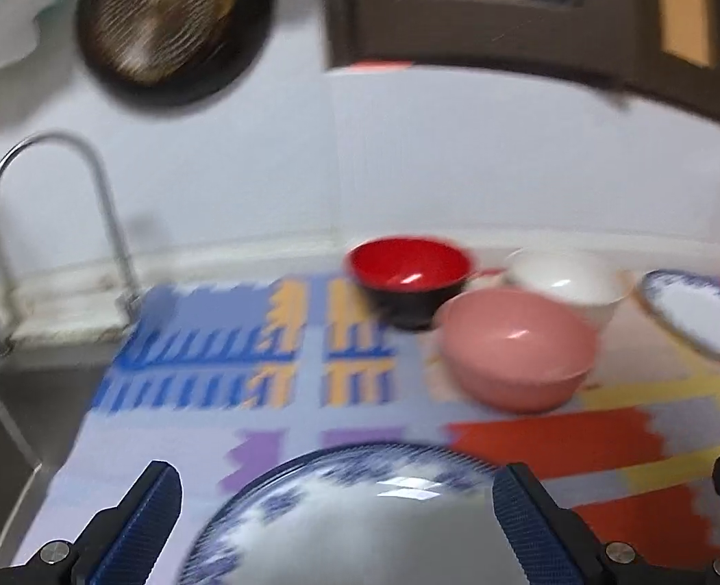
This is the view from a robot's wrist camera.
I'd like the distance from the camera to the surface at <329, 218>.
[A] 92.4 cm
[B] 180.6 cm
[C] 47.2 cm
C
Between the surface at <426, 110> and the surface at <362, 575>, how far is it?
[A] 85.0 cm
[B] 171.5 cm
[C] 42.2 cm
C
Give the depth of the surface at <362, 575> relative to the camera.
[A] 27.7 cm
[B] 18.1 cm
B
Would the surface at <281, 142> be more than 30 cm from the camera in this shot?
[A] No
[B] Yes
B
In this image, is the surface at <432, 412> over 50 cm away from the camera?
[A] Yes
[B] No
B
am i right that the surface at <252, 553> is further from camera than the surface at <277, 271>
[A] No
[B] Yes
A
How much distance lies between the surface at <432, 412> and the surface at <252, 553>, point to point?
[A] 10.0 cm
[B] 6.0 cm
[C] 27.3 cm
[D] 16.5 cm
D
